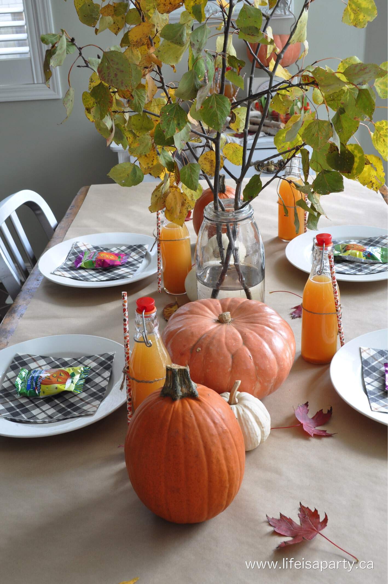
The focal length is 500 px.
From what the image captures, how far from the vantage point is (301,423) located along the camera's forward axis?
2.49 ft

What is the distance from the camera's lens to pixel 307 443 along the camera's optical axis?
728mm

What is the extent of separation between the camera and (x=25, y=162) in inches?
130

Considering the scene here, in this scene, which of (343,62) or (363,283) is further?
(363,283)

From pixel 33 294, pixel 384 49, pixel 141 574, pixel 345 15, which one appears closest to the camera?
pixel 141 574

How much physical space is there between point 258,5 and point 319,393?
0.64 m

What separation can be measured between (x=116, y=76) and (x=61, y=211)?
3066 mm

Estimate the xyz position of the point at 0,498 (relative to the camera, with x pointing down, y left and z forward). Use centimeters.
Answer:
(27, 25, 66)

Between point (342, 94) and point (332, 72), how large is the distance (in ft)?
0.14

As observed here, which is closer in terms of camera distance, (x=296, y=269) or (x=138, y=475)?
(x=138, y=475)

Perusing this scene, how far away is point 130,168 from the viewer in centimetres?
70

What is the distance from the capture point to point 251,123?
106 inches

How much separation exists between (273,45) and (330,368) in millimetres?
510

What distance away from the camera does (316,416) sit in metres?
0.77

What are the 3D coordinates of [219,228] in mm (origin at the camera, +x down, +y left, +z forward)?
(-107, -42, 851)

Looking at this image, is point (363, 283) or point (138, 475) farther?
point (363, 283)

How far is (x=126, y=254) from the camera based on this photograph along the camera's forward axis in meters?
1.36

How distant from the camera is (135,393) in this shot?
2.44 ft

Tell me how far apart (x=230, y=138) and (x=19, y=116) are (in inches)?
59.4

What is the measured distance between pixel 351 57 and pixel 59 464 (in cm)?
68

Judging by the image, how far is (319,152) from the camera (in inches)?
24.2

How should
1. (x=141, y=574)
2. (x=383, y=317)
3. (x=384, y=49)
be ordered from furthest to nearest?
(x=384, y=49), (x=383, y=317), (x=141, y=574)

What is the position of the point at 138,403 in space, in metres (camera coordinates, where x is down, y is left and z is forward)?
(0.17, 0.08, 0.75)
